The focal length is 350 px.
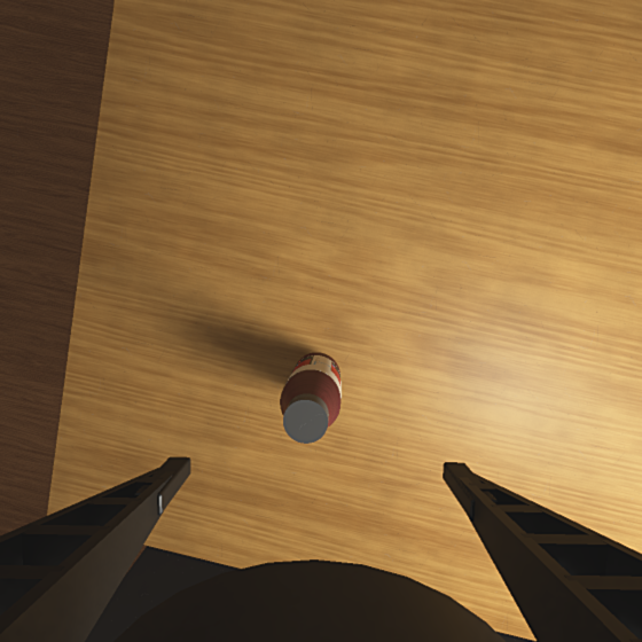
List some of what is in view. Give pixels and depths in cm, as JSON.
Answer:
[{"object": "bottle", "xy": [311, 398], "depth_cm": 23.1}]

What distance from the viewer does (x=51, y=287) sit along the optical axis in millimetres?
1301

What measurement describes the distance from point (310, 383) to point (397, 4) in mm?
337

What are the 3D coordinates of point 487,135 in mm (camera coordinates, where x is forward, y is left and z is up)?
(312, -150, 167)

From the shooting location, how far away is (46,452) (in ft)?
4.51

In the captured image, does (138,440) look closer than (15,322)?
Yes

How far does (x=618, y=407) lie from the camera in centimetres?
33.1

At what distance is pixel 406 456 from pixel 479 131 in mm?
315

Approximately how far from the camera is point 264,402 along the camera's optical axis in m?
0.35

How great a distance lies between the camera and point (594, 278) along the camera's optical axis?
0.32 meters

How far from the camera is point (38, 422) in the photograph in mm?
1364

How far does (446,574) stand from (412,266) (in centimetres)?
32.0

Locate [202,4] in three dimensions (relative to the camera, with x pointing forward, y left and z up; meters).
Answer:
(0.313, 0.107, 0.287)

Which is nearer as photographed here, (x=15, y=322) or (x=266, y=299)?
(x=266, y=299)

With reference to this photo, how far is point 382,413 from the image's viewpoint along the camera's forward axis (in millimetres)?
345

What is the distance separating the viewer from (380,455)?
0.35m

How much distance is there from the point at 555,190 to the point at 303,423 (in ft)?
1.00

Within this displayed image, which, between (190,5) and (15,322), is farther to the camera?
(15,322)
